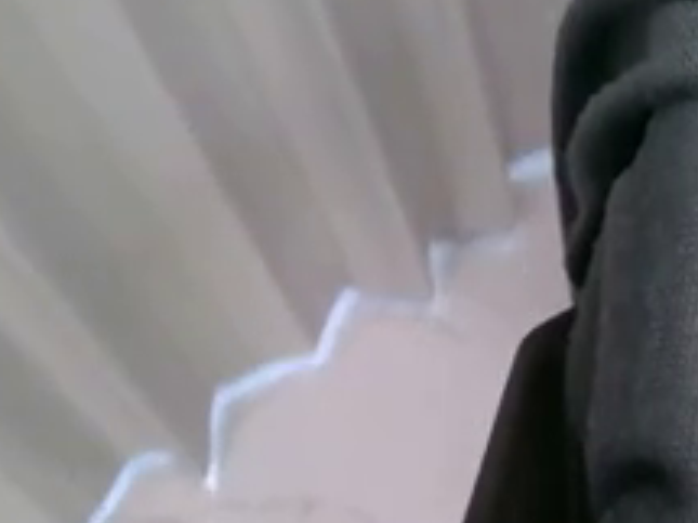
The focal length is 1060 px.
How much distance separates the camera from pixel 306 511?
140.4 cm

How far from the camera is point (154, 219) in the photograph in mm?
1324

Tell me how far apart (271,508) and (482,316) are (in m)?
0.410

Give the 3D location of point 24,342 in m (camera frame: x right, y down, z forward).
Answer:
(-0.373, 0.100, 1.309)

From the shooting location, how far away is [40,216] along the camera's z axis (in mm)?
1231

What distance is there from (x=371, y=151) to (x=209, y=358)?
1.177ft

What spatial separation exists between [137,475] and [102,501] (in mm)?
58

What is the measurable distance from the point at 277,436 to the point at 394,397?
172mm

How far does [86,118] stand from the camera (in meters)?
1.210

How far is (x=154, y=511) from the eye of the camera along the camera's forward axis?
4.834 ft

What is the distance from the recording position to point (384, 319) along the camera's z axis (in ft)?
5.203

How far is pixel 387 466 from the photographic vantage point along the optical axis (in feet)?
4.646

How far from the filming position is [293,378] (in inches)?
61.22

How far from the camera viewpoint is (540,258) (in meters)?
1.591

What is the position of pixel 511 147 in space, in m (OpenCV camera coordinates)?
(0.254, -0.172, 1.633)

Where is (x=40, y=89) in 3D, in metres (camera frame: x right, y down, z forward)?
(-0.307, -0.171, 1.167)

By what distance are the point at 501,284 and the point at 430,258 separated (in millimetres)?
114
